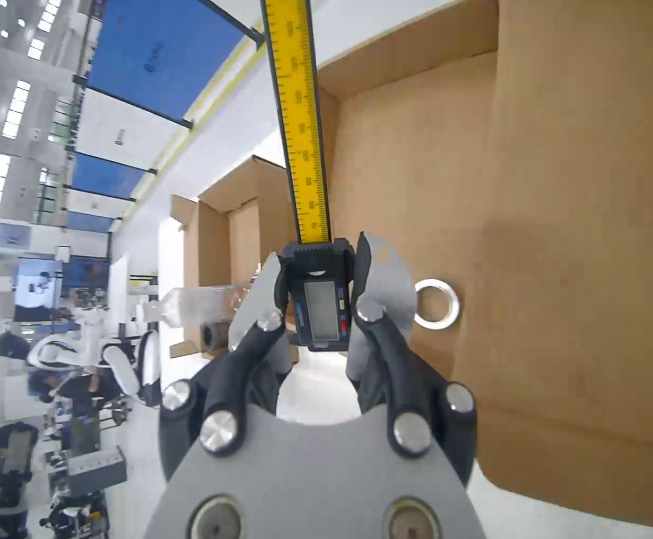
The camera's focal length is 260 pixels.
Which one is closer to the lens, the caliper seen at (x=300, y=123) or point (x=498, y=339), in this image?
The caliper seen at (x=300, y=123).

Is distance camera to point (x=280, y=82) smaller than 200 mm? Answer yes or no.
Yes.

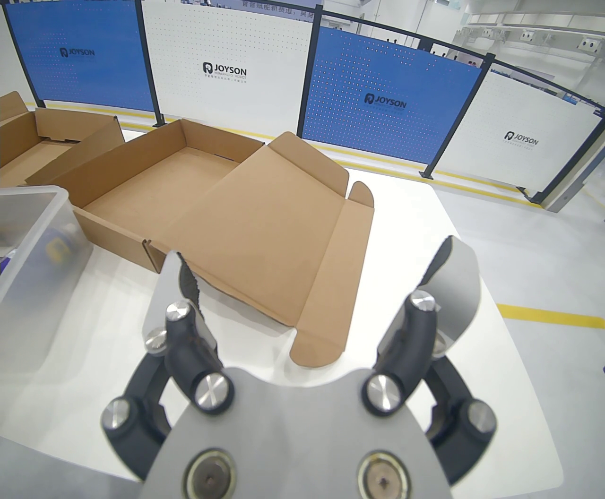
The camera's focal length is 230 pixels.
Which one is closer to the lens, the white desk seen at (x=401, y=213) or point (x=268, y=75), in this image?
The white desk seen at (x=401, y=213).

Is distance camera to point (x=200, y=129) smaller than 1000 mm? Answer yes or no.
Yes.

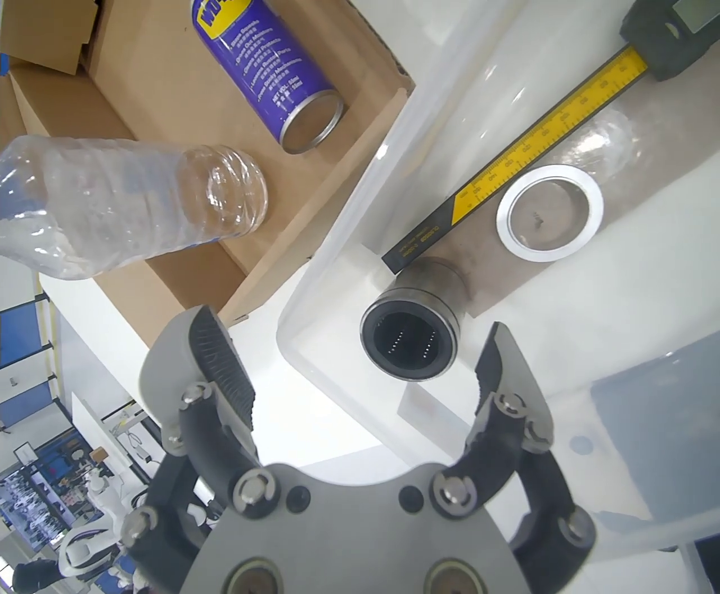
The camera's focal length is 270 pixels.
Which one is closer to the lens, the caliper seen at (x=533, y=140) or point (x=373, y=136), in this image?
Point (x=373, y=136).

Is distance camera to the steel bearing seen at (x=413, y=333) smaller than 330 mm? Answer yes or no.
Yes.

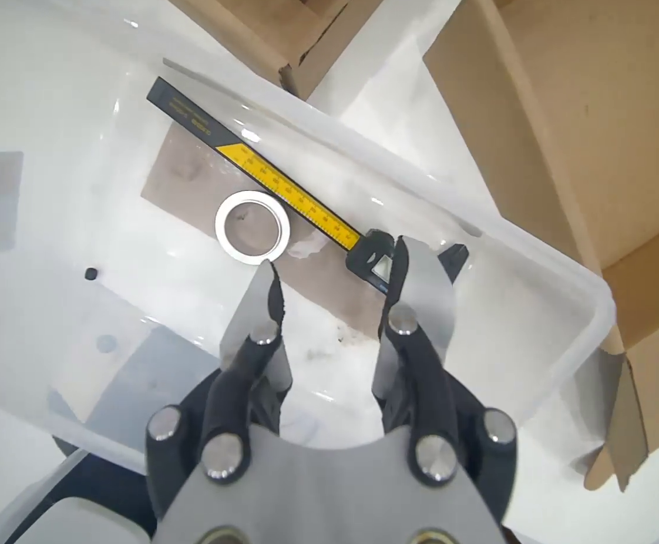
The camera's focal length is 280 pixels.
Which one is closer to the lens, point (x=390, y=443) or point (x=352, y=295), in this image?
Point (x=390, y=443).

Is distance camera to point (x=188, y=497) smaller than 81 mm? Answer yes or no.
Yes.

